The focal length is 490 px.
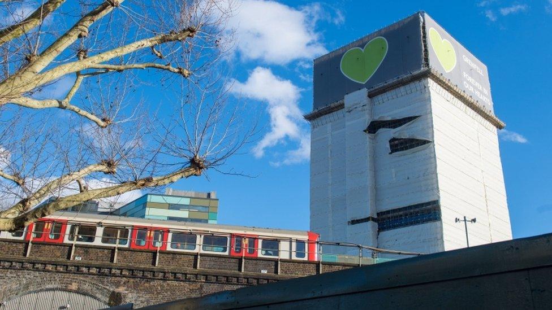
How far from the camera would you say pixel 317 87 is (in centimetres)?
6450

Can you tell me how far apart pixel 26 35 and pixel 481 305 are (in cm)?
615

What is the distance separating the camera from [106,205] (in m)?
9.02

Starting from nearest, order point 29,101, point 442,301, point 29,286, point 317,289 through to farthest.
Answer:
point 442,301 → point 317,289 → point 29,101 → point 29,286

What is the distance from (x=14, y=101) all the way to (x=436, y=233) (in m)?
47.8

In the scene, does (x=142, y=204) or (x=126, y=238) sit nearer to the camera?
(x=126, y=238)

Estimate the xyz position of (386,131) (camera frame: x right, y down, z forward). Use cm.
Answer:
(1300, -273, 5712)

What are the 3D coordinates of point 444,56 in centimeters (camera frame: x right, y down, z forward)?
(2029, -1183, 5838)

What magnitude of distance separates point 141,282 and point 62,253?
10.8 feet

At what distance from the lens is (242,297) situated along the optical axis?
4.86m

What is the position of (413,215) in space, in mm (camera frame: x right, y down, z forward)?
(14742, 6538, 52000)

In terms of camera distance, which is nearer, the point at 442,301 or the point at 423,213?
the point at 442,301

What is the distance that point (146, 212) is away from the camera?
245 feet

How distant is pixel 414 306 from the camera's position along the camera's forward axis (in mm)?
3389

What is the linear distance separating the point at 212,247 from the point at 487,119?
2042 inches

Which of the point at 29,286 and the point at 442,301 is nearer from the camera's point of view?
the point at 442,301

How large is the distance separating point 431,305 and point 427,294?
8cm

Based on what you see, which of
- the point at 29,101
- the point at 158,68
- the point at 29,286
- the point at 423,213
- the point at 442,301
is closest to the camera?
the point at 442,301

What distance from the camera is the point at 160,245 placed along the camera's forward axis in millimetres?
20406

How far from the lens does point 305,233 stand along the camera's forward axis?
72.8 ft

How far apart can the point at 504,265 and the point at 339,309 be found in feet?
4.55

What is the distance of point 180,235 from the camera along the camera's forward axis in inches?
814

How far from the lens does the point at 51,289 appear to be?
1825 centimetres
